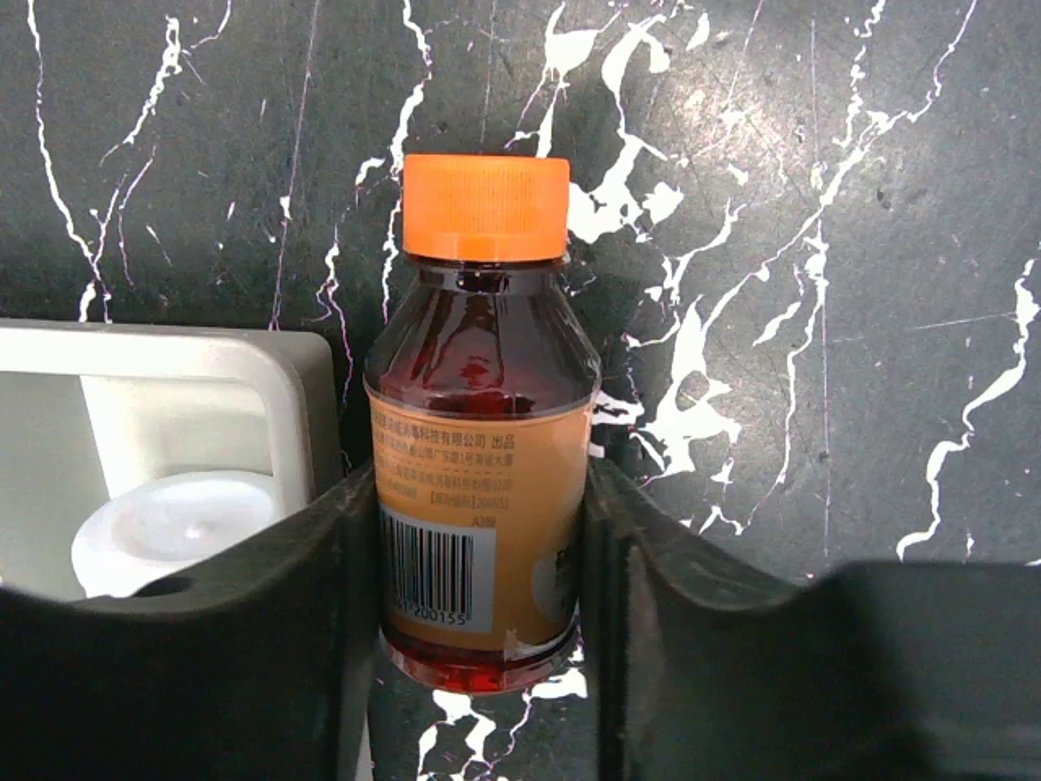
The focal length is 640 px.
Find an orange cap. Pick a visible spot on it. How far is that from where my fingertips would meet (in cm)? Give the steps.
Where the fingertips would meet: pixel (486, 468), depth: about 14.9 cm
Orange cap: pixel (475, 207), depth: about 10.0 cm
Forward = object depth - fingertip depth = 10.0 - 14.9 = -4.9 cm
Right of the fingertips: about 0.1 cm
Down from the fingertips: about -4.6 cm
Total distance = sqrt(forward^2 + right^2 + down^2) = sqrt((-4.9)^2 + 0.1^2 + (-4.6)^2) = 6.7 cm
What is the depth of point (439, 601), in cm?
11.6
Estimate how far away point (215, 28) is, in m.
0.124
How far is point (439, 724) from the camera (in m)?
0.187
